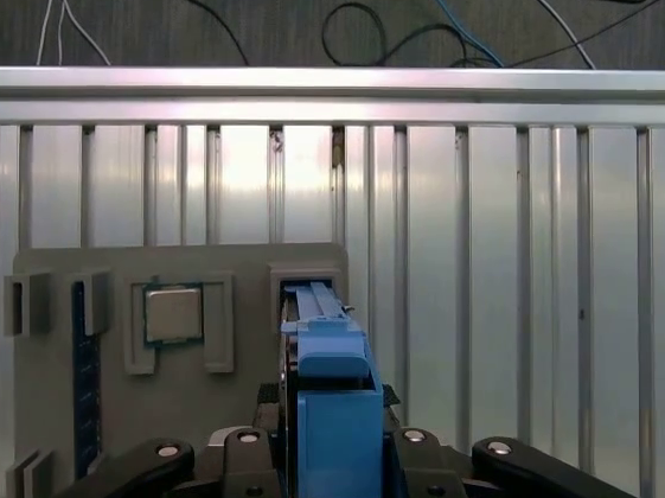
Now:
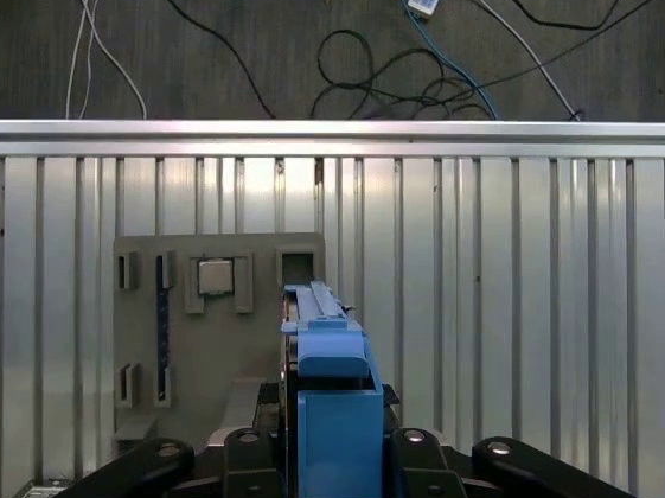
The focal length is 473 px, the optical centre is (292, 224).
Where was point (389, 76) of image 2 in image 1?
[404, 56]
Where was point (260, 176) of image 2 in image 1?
[242, 154]
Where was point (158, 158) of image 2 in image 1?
[86, 126]
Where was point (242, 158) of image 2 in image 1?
[217, 126]
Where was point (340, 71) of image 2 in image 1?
[348, 50]
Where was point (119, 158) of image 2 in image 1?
[24, 126]
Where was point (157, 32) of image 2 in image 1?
[138, 5]
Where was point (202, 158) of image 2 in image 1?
[154, 126]
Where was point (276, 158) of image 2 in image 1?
[271, 127]
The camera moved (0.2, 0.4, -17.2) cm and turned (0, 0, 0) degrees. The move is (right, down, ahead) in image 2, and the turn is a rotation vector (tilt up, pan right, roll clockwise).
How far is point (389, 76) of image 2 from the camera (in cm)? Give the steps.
Same point in image 1: (404, 56)
Lens distortion: small
Without the rotation = (404, 56) rotated by (0, 0, 0) degrees = (404, 56)
Parallax in y = 56 − 76 = -20 px
Pixels from centre = 56 − 224 = -168 px
Depth = (focal length × move down − pixels from centre × move ahead) ÷ parallax = (473 × 0.4 − (-168) × (-17.2)) ÷ (-20) = (189.2 − 2889.6) ÷ (-20) = -2700.4 ÷ (-20) = 135.0 cm
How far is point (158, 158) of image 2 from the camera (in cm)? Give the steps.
Same point in image 1: (86, 126)
Lens distortion: small
Without the rotation = (86, 126) rotated by (0, 0, 0) degrees = (86, 126)
Parallax in x = 86 − 158 = -72 px
Pixels from centre = 86 − 292 = -206 px
Depth = (focal length × move right − pixels from centre × move ahead) ÷ parallax = (473 × 0.2 − (-206) × (-17.2)) ÷ (-72) = (94.6 − 3543.2) ÷ (-72) = -3448.6 ÷ (-72) = 47.9 cm
